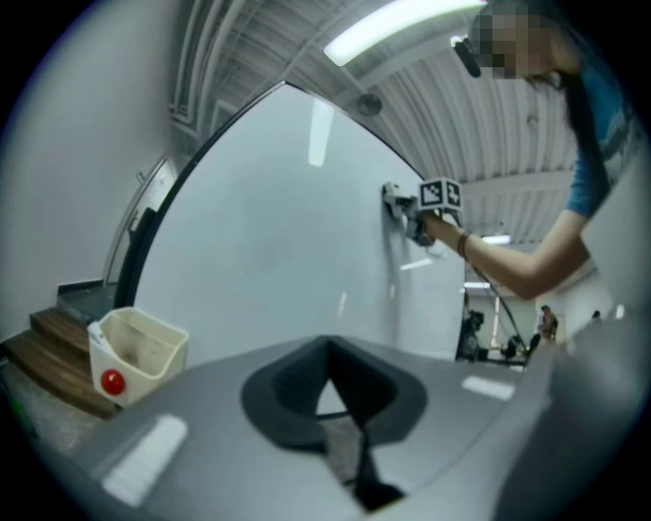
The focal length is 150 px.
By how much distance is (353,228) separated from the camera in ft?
1.33

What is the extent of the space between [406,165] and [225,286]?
0.81m

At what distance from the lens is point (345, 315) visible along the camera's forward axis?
361 millimetres

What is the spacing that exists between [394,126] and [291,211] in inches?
71.33

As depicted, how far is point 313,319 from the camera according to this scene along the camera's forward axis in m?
0.32

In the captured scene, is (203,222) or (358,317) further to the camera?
(358,317)

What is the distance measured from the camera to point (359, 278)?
0.39 metres

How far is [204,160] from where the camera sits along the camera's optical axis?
24.1 centimetres

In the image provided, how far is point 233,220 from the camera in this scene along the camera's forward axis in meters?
0.27

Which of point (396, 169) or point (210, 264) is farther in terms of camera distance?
point (396, 169)

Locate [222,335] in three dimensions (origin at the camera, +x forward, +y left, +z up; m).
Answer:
(0.235, 0.192, -0.139)

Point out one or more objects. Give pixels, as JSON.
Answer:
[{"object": "red ball", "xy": [111, 382]}]

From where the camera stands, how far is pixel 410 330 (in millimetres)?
476

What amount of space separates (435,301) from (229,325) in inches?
29.39

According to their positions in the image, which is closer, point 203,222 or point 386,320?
point 203,222

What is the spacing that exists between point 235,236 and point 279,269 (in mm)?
107

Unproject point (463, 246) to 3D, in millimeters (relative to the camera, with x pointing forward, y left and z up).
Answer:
(273, -304, 31)

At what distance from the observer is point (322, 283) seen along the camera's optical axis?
1.127ft
